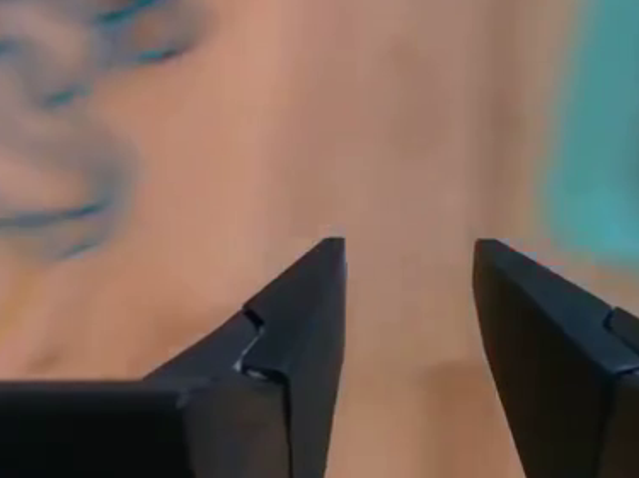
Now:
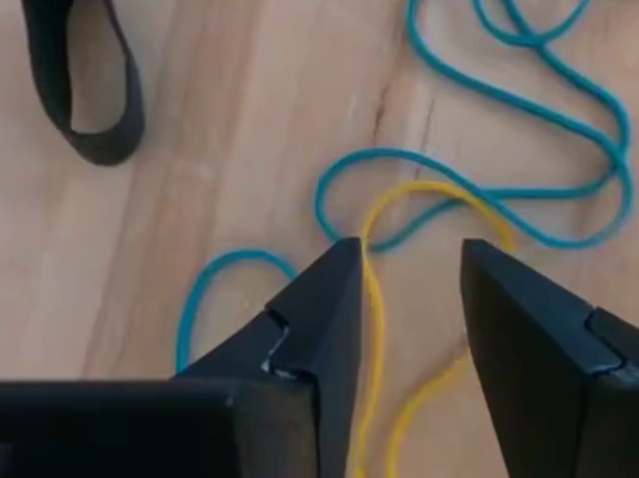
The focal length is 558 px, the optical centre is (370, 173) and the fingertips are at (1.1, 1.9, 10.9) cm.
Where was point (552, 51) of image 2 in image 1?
[73, 111]
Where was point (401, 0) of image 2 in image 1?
out of view
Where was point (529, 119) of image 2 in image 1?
[44, 161]
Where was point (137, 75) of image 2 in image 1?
out of view
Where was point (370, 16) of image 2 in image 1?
out of view
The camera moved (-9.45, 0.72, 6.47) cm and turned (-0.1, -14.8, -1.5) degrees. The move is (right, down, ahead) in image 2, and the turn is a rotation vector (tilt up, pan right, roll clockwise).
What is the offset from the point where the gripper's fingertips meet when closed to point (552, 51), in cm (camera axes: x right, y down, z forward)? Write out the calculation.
Same point in image 1: (73, 111)
Lens distortion: small
Without the rotation = (73, 111) rotated by (0.1, 14.8, 1.5) degrees = (240, 111)
Shift in x = 240 − 552 = -312 px
Pixels from centre = 240 − 370 = -130 px
Depth = (focal length × move right − pixels from centre × move ahead) / shift = (558 × (-9.45) − (-130) × 6.47) / (-312) = (-5273.1 − (-841.1)) / (-312) = -4432 / (-312) = 14.2 cm
Right of the camera = (x − centre x) × depth / focal length = (552 − 370) × 14.2 / 558 = 4.6 cm
Down from the camera = (y − centre y) × depth / focal length = (51 − 173) × 14.2 / 558 = -3.1 cm
From the fingertips = (right, down, depth) − fingertips = (4.6, -3.1, 14.2) − (1.1, 1.9, 10.9) = (3.5, -5.0, 3.3) cm
Between the fingers? no
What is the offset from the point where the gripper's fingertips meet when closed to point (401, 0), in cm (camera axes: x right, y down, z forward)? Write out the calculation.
Same point in image 1: out of view, so can't triangulate
Estimated depth ≈ 14.8 cm
Right of the camera = (x − centre x) × depth / focal length = (401 − 370) × 14.8 / 558 = 0.8 cm
Down from the camera = (y − centre y) × depth / focal length = (0 − 173) × 14.8 / 558 = -4.6 cm
From the fingertips = (right, down, depth) − fingertips = (0.8, -4.6, 14.8) − (1.1, 1.9, 10.9) = (-0.3, -6.5, 3.9) cm
Between the fingers? no
